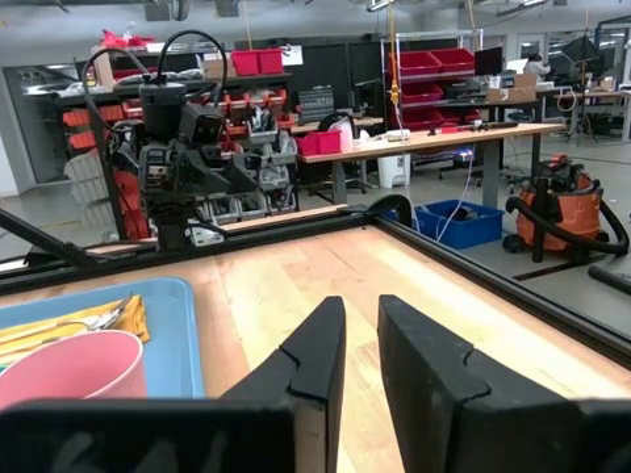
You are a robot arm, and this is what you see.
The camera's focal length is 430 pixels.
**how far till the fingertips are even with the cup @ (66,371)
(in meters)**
Approx. 0.127 meters.

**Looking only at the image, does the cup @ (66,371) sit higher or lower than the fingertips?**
In the image, the cup @ (66,371) appears lower than the fingertips.

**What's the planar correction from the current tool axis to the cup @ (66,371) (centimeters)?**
To line the gripper up with the cup @ (66,371) in its own frame, it should move 17.1 centimeters to the left and 11.9 centimeters down.

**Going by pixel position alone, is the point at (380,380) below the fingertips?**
Yes.

